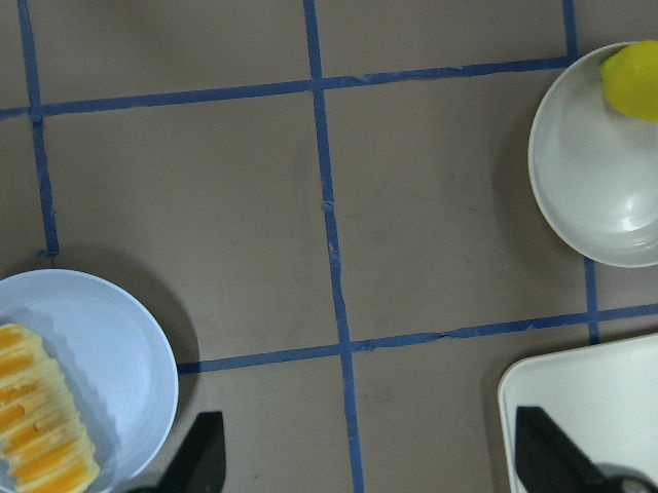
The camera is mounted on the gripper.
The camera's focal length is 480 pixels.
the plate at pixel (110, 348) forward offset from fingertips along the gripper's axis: 0.259 m.
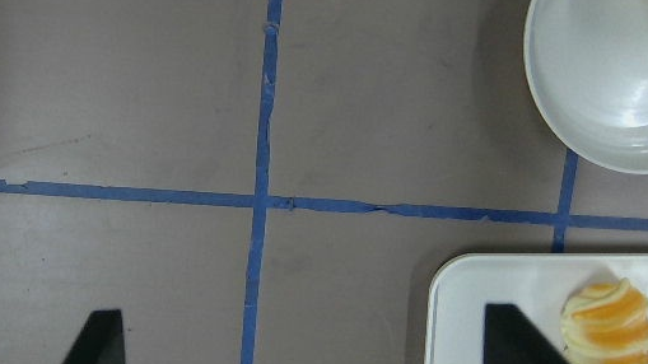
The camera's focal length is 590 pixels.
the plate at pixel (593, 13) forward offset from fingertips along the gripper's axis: 0.290 m.
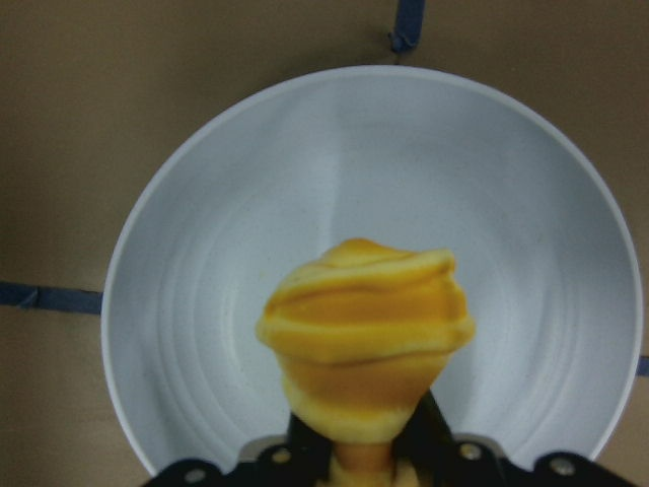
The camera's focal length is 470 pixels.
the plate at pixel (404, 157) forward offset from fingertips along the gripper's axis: 0.033 m.
